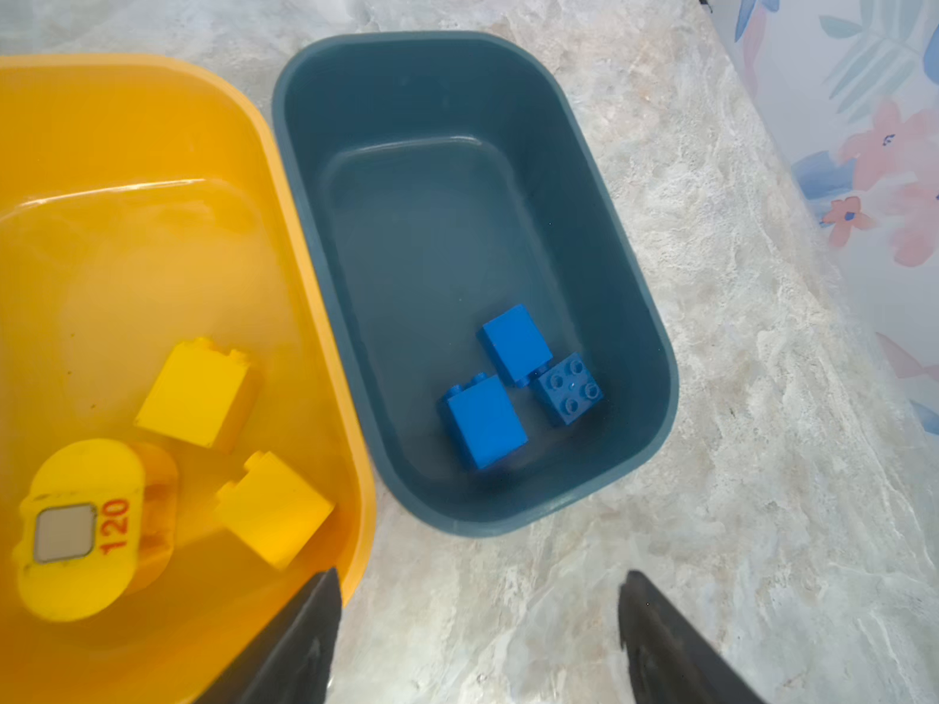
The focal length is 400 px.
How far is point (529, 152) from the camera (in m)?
0.271
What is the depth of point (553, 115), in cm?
24.4
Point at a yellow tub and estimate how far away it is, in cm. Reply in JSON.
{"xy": [103, 141], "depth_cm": 19.5}
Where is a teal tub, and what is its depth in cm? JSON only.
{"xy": [411, 203], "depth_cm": 26.4}
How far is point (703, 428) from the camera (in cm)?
29.1
